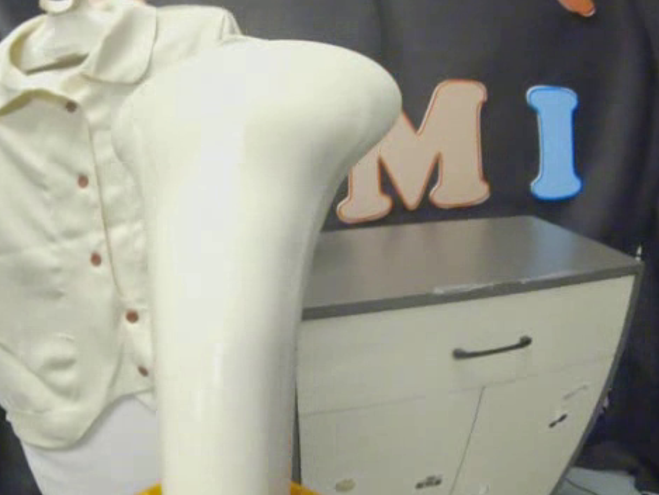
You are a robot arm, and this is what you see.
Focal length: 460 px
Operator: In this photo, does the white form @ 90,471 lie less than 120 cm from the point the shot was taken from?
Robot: yes
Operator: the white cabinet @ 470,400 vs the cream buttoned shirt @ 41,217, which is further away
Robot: The white cabinet is further away.
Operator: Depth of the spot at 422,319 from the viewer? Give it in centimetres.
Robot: It's roughly 49.9 cm from the lens.
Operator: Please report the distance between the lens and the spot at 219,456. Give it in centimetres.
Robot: That's 8.8 cm.
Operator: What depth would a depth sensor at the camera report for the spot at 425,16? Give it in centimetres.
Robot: Its depth is about 67.2 cm.
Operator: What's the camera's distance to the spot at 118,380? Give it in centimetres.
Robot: The depth is 47.9 cm.
